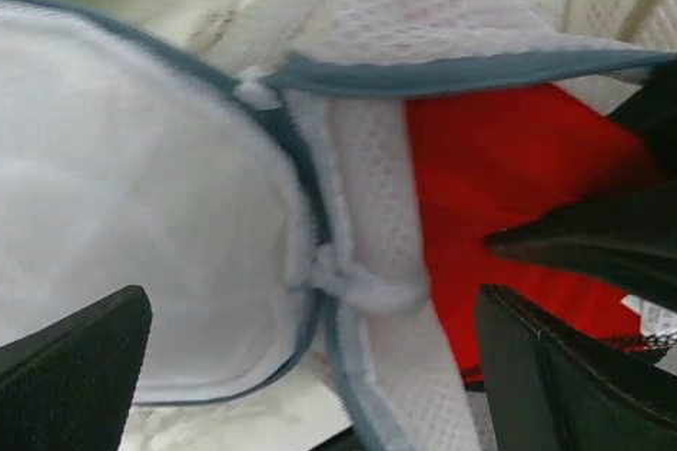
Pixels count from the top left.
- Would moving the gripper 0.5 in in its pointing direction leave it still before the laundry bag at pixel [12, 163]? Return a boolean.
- True
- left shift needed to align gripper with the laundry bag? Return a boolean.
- True
